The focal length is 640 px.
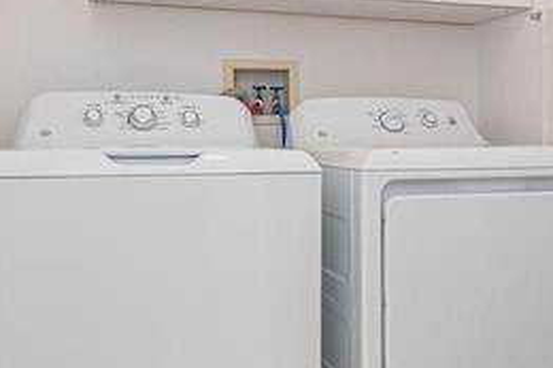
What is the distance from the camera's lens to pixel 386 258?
1461mm

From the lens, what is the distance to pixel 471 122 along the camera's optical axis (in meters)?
2.26

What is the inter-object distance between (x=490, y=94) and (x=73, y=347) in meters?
1.80

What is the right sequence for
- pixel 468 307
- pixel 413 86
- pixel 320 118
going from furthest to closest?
1. pixel 413 86
2. pixel 320 118
3. pixel 468 307

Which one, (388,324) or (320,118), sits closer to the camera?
(388,324)

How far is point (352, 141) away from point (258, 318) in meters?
0.82

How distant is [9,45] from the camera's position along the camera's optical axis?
2.06 m

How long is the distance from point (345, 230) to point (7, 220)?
0.75m

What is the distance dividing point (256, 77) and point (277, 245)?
1028 mm

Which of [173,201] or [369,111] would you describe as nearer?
[173,201]

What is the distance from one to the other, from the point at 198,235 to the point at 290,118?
0.86 metres

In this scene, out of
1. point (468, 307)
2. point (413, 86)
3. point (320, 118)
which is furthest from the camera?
point (413, 86)

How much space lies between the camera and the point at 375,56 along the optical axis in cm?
238

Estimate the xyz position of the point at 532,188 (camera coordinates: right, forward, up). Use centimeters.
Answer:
(65, 159, -1)

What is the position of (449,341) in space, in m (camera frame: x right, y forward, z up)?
(0.41, 1.50, -0.37)

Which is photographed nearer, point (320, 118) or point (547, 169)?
point (547, 169)

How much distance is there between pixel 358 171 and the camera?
4.82 ft

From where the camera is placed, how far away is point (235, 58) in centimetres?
224

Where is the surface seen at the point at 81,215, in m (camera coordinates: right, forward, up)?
(-0.38, 1.28, -0.06)

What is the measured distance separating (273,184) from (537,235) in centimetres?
68

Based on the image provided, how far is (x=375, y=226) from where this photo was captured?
1459 mm

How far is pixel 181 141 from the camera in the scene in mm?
1862

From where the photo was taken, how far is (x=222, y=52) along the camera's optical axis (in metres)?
2.23
